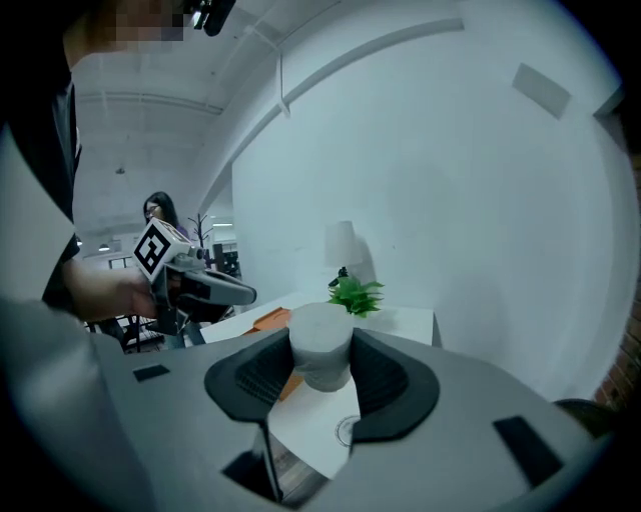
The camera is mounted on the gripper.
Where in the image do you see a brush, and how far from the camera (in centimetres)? This photo doesn't show any brush.
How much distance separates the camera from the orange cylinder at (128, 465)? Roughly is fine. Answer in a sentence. The camera can't see the orange cylinder from here.
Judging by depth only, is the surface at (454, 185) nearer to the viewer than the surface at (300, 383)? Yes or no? no
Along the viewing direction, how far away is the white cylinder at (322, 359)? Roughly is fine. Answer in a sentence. The white cylinder at (322, 359) sits about 8 centimetres away.
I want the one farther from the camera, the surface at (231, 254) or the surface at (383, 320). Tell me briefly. Farther: the surface at (231, 254)
